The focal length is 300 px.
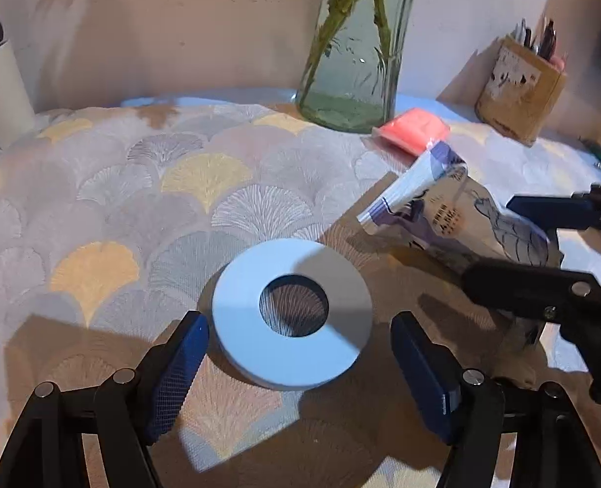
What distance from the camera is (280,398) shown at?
0.367ft

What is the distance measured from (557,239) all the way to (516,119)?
0.770 feet

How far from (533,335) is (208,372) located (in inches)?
6.28

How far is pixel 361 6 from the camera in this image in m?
0.18

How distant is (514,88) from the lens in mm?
246

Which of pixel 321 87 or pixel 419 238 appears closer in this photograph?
pixel 419 238

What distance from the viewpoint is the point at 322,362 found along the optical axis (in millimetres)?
106

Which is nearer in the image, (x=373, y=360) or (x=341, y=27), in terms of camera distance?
(x=373, y=360)

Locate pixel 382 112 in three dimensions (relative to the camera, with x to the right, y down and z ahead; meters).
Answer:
(0.075, -0.118, 0.247)

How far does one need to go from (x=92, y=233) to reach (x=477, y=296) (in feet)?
0.63

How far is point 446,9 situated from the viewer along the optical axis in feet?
0.73

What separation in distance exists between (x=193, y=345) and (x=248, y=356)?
0.02 metres

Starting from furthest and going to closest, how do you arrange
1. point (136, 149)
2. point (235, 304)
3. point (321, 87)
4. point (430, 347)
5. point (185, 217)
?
point (321, 87) → point (136, 149) → point (185, 217) → point (235, 304) → point (430, 347)

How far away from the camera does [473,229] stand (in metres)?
0.12

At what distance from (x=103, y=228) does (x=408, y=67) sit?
332 mm

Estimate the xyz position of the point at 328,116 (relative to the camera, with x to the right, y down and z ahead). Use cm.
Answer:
(2.3, -10.6, 23.7)

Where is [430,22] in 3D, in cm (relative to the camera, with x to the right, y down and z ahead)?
(13.9, -23.4, 23.6)

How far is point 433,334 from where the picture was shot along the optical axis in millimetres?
136

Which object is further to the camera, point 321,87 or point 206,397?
point 321,87

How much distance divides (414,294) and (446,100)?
0.30 metres

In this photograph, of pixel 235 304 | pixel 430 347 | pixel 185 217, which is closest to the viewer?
pixel 430 347

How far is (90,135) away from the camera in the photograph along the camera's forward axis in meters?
0.18

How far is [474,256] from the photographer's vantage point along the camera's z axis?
118 mm
